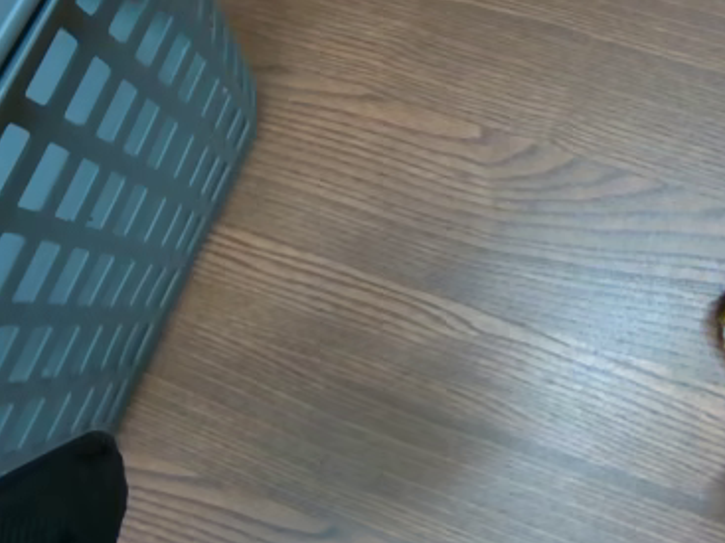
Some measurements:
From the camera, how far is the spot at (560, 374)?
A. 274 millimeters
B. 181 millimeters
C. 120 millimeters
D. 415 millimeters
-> D
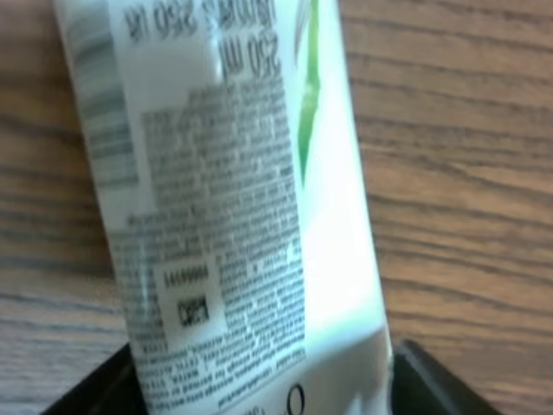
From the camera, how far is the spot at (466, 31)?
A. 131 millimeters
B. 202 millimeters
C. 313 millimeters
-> A
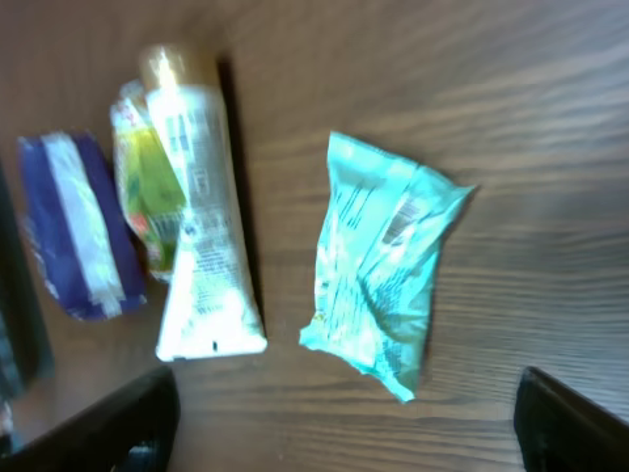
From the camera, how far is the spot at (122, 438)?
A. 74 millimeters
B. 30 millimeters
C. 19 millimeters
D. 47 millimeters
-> A
